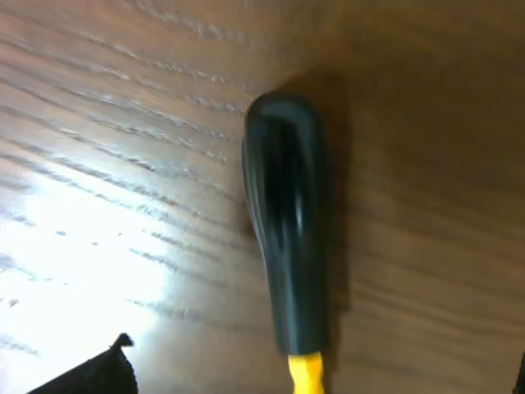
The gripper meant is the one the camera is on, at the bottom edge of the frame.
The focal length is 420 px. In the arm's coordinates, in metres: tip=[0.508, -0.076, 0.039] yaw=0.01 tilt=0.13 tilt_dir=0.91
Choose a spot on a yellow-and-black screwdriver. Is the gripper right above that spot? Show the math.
Yellow-and-black screwdriver: at (287, 162)
Where the gripper would land: (313, 312)
Gap right in the picture: about -0.007 m
Gap up in the picture: about 0.045 m
Picture right, in the arm's axes = (cos(yaw), sin(yaw)) = (cos(0.01), sin(0.01)) = (1.000, 0.010)
Picture up, in the arm's axes = (-sin(yaw), cos(yaw)) = (-0.010, 1.000)
Move = gap right * picture right + gap up * picture up = -0.007 * (1.000, 0.010) + 0.045 * (-0.010, 1.000) = (-0.007, 0.045) m
New position = tip + move = (0.508, -0.076) + (-0.007, 0.045) = (0.501, -0.031) m
Length of the move = sqrt((-0.007)^2 + 0.045^2) = 0.046 m
Lined up (within 0.02 m)? 0.046 >= 0.02, so no
